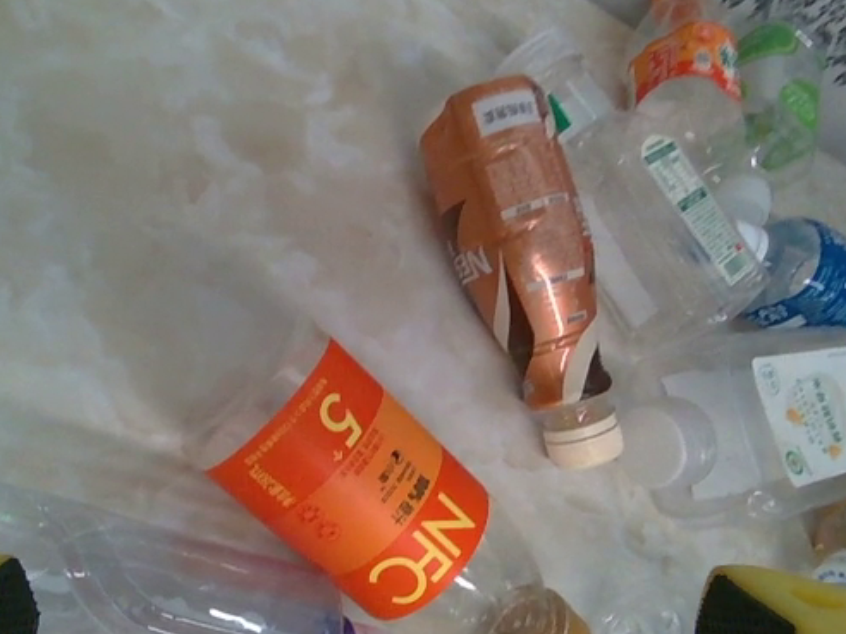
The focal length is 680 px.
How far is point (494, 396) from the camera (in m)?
0.302
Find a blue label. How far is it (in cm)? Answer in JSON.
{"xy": [841, 298], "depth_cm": 35.9}
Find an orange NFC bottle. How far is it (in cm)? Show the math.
Pixel: (513, 222)
Opposite edges: (471, 88), (587, 466)
Size in pixels = √((587 - 471)² + (466 - 88)²) = 395 px
Physical size ≈ 16.2 cm
Distance = focal length × physical size / size in pixels = 680 × 16.2 / 395 = 27.9 cm
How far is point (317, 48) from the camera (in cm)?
31.3
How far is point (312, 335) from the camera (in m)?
0.210
